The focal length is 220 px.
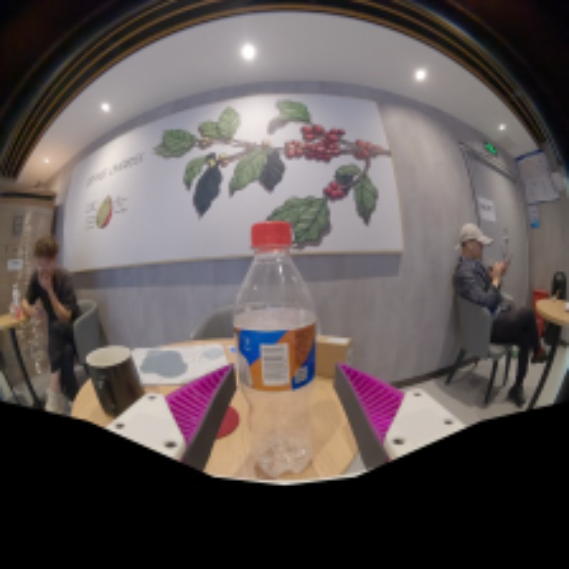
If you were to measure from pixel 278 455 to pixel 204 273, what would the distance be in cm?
134.3

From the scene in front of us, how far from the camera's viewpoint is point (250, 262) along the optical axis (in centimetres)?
136.7

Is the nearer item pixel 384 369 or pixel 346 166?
pixel 346 166

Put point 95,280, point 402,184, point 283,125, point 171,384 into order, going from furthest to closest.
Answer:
point 95,280
point 402,184
point 283,125
point 171,384

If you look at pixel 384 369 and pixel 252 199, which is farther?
pixel 384 369

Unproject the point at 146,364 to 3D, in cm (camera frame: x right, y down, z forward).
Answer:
(-32.5, 19.0, 42.2)

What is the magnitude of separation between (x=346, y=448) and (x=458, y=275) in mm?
1561

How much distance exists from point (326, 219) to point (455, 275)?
3.449 feet

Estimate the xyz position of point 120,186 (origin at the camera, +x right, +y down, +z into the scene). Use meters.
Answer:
(-1.288, -0.761, 1.250)

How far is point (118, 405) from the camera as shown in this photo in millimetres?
212

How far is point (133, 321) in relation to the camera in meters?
1.443

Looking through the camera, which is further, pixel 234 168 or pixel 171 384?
pixel 234 168

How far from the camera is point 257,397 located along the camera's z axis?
0.472 ft

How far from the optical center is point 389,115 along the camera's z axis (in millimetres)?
1193

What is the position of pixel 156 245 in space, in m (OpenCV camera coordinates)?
(-0.867, -0.260, 1.310)

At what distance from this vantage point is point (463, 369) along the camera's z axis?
58.68 inches

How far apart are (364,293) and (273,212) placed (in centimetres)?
77.8

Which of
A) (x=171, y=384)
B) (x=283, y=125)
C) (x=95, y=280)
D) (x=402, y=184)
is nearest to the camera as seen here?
(x=171, y=384)

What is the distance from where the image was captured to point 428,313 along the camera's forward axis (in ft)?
4.660

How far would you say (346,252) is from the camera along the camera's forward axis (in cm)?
132.1

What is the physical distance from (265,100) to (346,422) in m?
1.758

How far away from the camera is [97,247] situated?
132.2 cm

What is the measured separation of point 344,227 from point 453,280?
1.011m
